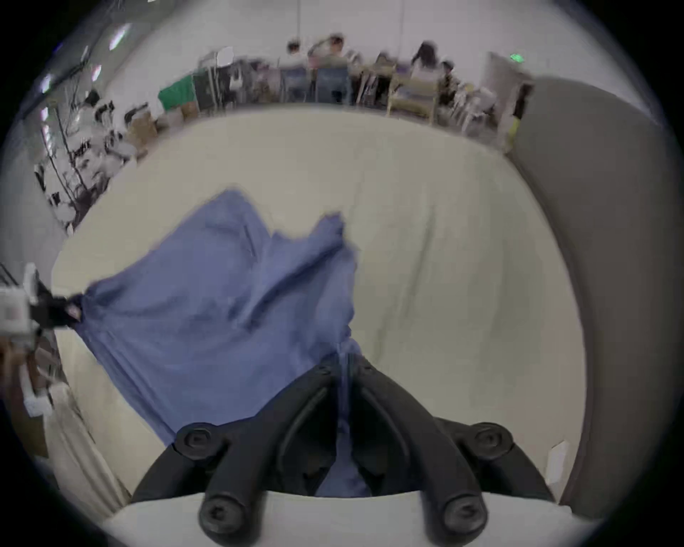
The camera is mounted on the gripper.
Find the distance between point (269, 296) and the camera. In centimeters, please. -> 21
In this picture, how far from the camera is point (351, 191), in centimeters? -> 37
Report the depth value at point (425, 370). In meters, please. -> 0.20
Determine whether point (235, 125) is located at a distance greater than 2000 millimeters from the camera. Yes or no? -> no
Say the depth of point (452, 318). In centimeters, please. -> 23
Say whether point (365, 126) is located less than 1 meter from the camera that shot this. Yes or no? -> yes
